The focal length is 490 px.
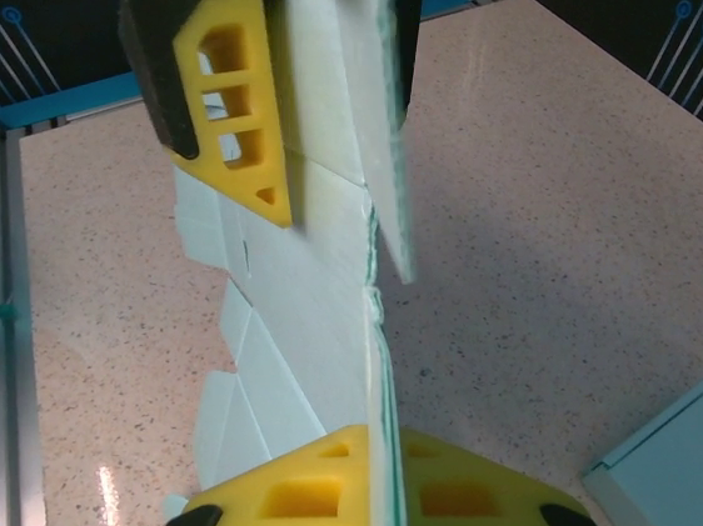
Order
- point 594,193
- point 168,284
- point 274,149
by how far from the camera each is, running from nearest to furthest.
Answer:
point 274,149 → point 168,284 → point 594,193

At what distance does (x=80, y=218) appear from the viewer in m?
0.498

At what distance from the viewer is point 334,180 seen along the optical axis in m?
0.119

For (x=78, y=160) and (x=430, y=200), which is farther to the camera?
(x=78, y=160)

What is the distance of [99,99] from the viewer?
0.636 metres

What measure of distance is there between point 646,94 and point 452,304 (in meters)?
0.381

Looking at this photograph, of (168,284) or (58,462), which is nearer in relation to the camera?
(58,462)

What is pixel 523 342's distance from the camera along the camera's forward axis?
0.385m

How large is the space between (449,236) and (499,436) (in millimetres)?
185

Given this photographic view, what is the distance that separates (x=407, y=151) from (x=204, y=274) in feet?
0.803

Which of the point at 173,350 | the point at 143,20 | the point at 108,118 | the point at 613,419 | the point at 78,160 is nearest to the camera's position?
the point at 143,20

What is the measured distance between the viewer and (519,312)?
15.79 inches

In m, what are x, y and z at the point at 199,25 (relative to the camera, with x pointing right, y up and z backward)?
(-0.031, 0.048, -0.100)

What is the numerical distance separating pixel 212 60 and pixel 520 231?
1.260 feet

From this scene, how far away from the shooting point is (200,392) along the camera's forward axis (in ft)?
1.241

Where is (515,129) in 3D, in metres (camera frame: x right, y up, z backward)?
(0.182, 0.148, -0.536)

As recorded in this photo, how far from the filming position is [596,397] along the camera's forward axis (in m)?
0.355

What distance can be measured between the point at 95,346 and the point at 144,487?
0.425ft

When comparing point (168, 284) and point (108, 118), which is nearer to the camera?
point (168, 284)

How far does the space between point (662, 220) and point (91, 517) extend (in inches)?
20.75

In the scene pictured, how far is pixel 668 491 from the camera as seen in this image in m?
0.277

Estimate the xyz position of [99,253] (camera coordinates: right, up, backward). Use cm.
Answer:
(-23.7, 0.9, -46.8)

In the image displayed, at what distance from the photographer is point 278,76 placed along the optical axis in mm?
138
